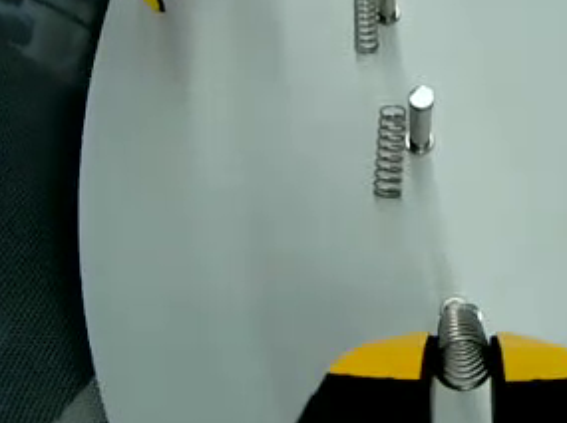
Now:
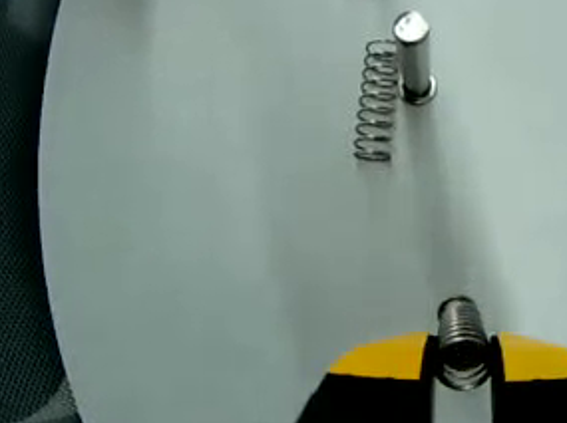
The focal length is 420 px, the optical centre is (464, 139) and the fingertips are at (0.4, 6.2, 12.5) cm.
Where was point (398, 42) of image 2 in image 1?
[409, 108]
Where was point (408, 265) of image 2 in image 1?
[416, 279]
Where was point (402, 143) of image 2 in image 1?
[409, 185]
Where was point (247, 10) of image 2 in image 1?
[279, 75]
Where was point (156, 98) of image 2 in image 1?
[197, 143]
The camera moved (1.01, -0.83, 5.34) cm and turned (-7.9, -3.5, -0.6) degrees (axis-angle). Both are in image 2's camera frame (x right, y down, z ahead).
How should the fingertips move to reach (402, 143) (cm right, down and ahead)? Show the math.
Same point in image 1: (409, 185)
Lens distortion: small
Without the rotation = (409, 185) rotated by (7.9, 3.5, 0.6) degrees = (435, 126)
Shift in x = 435 - 402 = 33 px
Pixels from centre = 435 - 464 = -29 px
Depth = (focal length × move right - pixels from centre × move ahead) / shift = (420 × 1.01 - (-29) × 5.34) / 33 = (424.2 - (-154.86)) / 33 = 579.06 / 33 = 17.5 cm
Right of the camera = (x - centre x) × depth / focal length = (402 - 464) × 17.5 / 420 = -2.6 cm
Down from the camera = (y - centre y) × depth / focal length = (143 - 139) × 17.5 / 420 = 0.2 cm
Offset = (right, down, depth) - fingertips = (-2.6, 0.2, 17.5) - (0.4, 6.2, 12.5) = (-3.0, -6.0, 5.0) cm
Between the fingers? no
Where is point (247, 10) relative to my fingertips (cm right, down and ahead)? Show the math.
Same point in image 1: (279, 75)
Lens distortion: too large to triangulate
Depth ≈ 18.7 cm
Right of the camera ≈ -11.1 cm
Down from the camera ≈ -6.6 cm
Offset = (right, down, depth) - fingertips = (-11.1, -6.6, 18.7) - (0.4, 6.2, 12.5) = (-11.5, -12.8, 6.2) cm
Between the fingers? no
